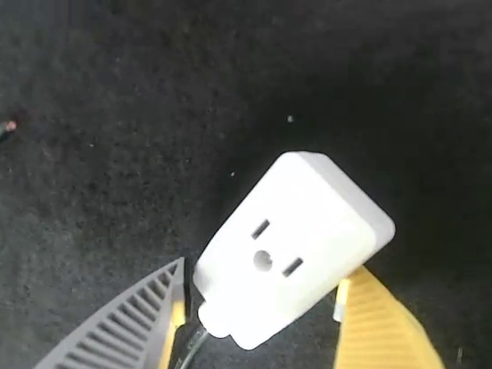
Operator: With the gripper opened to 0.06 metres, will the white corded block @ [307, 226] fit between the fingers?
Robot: yes
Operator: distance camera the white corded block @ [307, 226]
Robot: 98 millimetres
